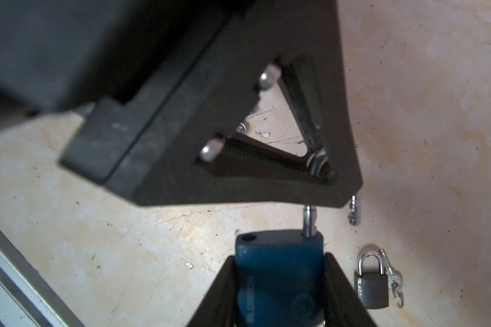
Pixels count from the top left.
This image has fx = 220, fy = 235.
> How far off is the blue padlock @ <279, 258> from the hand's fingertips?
The fingertips are 17 mm from the blue padlock @ <279, 258>.
